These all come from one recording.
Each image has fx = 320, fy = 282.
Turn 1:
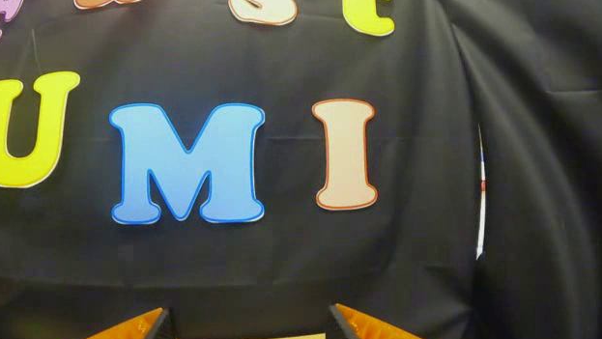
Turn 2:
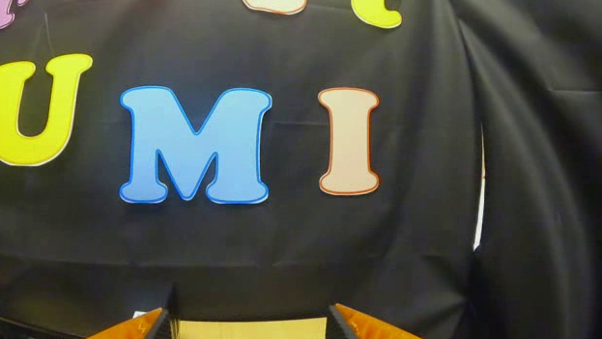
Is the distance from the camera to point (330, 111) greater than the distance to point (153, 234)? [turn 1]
Yes
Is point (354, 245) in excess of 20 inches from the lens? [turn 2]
Yes
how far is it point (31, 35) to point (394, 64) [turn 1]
39.8 inches
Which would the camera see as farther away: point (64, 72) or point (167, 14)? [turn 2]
Point (167, 14)
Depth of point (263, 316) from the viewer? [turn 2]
28.2 inches
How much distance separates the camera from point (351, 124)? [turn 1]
30.5 inches
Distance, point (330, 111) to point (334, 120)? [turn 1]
1.1 inches
